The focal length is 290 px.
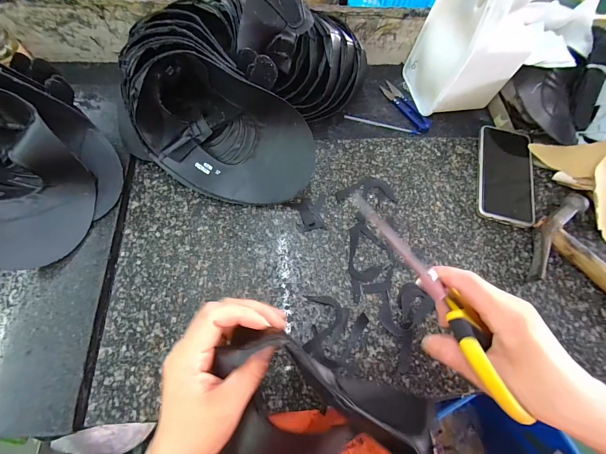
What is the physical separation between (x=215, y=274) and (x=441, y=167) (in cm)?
35.5

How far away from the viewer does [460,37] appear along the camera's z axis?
411 millimetres

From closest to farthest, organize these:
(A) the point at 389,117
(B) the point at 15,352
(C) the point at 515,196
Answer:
1. (B) the point at 15,352
2. (C) the point at 515,196
3. (A) the point at 389,117

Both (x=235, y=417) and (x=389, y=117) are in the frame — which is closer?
(x=235, y=417)

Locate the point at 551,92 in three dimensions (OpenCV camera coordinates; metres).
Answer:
(0.396, -0.213, 0.465)

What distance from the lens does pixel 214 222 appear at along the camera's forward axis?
1.258ft

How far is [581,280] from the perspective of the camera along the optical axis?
0.379 meters

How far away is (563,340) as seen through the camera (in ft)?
1.160

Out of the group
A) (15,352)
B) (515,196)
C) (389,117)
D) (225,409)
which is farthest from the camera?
(389,117)

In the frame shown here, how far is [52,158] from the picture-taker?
1.063 ft

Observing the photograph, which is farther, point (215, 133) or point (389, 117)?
point (389, 117)

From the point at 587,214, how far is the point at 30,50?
35.41 inches

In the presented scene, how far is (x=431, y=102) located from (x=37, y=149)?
529 mm

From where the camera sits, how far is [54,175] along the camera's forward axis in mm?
341

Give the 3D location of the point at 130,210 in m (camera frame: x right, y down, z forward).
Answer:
(-0.225, -0.021, 0.385)

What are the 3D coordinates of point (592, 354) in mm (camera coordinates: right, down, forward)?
(345, 153, 347)

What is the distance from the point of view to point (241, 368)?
0.676 feet

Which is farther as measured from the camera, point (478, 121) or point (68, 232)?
point (478, 121)

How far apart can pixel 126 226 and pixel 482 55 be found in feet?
1.744

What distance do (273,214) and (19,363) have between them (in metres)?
0.318

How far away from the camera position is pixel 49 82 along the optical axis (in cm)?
34.7

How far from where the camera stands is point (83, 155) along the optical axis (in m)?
0.386

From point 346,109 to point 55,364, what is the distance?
0.515m
